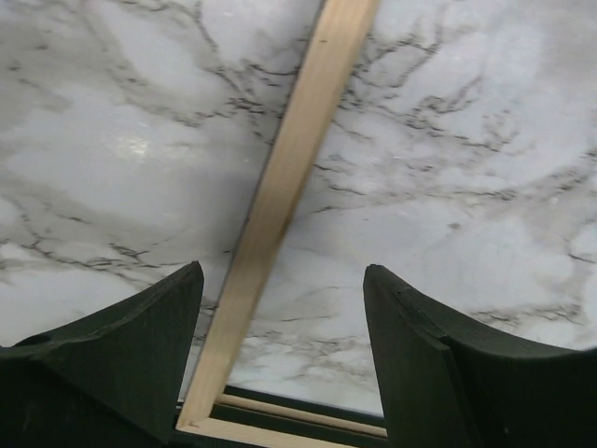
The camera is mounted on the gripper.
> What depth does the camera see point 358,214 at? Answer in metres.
Somewhere near 0.178 m.
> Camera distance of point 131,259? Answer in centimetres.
Approximately 18.0 cm.
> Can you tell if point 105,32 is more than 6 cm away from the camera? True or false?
true
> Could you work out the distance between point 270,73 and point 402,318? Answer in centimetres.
About 10.9 cm apart.
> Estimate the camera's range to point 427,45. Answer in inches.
It's 5.8 in away.
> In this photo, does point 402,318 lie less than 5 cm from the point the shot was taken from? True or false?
false
